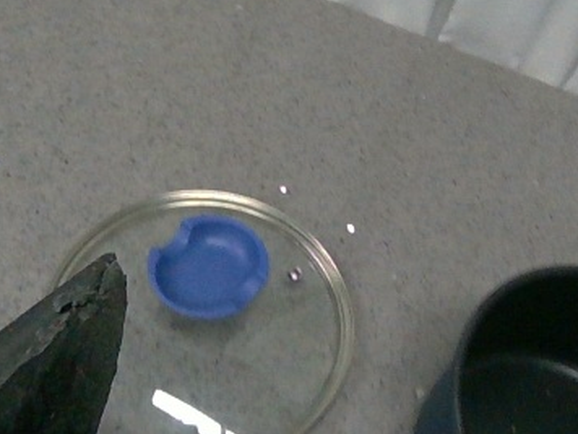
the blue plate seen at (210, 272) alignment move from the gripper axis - Left: 7.1 centimetres, then down: 14.5 centimetres.
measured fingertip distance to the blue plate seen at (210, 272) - 24.0 centimetres.
